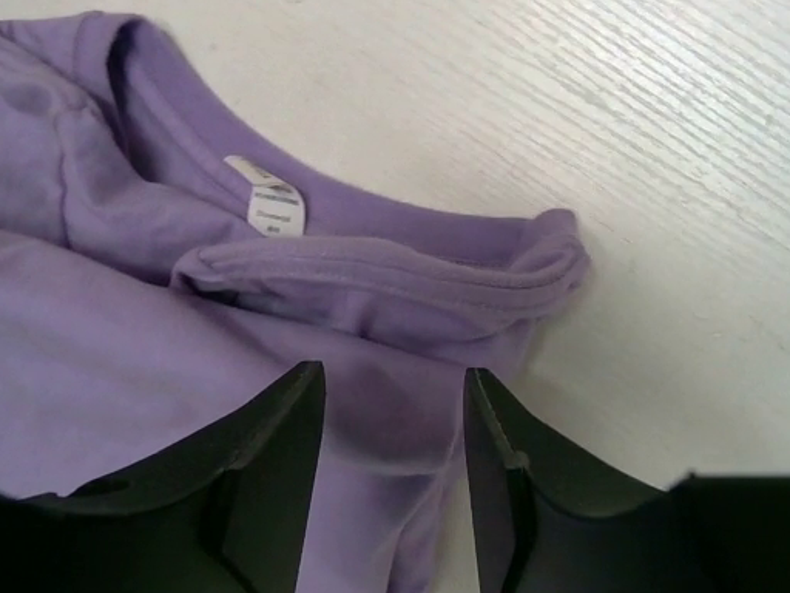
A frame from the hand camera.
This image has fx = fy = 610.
* **lateral correction for the white label near (278, 212):** Left.
* **lateral correction for the lilac t-shirt near (96, 329):** Left.
* **the white label near (278, 212) offset from the jaw tips along pointing direction:** 3 inches.
